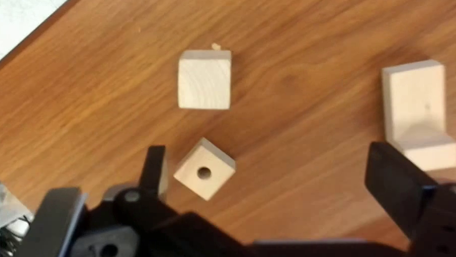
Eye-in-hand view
[request] Does the small wooden block at 206,168 measure wider than 20 millimeters across? Write 1 for yes and 0 for no.
[reply] 1
[request] depth from camera for the small wooden block at 206,168
Measure in mm.
[reply] 245
